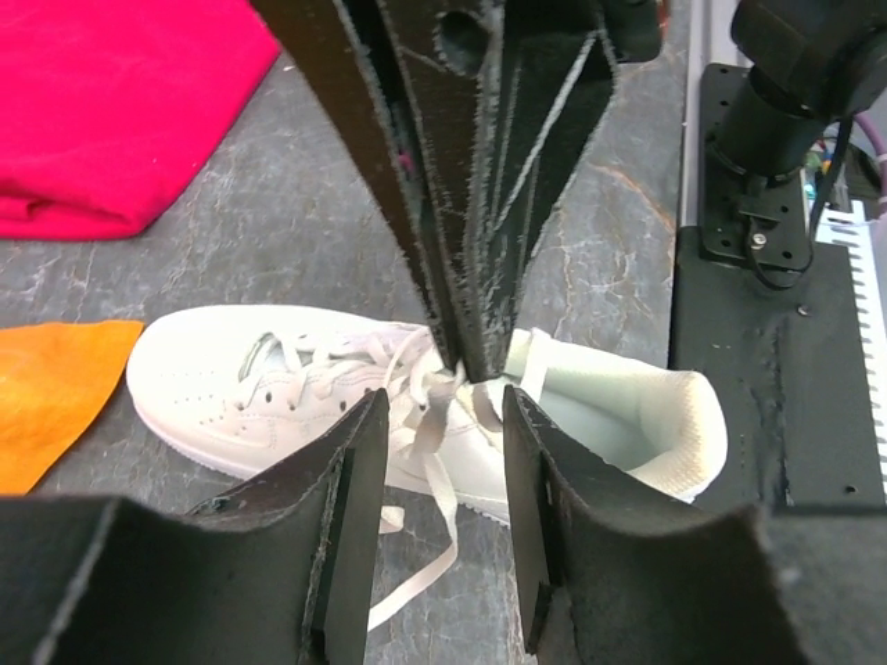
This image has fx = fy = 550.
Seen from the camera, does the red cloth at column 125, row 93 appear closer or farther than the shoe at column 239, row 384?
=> farther
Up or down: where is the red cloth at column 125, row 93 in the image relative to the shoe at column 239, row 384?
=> up
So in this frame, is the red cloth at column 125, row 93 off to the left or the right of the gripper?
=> left
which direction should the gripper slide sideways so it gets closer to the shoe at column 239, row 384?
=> left
